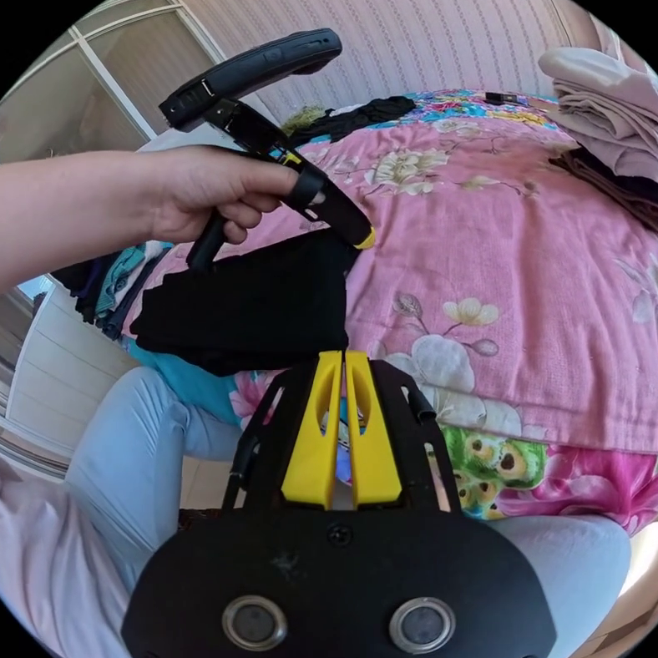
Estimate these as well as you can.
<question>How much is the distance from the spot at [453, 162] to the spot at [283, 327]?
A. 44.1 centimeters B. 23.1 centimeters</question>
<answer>A</answer>
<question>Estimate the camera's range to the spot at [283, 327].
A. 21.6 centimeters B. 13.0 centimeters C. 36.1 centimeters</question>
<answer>A</answer>
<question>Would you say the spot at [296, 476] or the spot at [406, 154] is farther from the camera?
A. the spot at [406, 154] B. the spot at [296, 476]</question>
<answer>A</answer>
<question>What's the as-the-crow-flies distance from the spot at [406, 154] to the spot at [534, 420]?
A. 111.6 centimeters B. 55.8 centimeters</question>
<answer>B</answer>
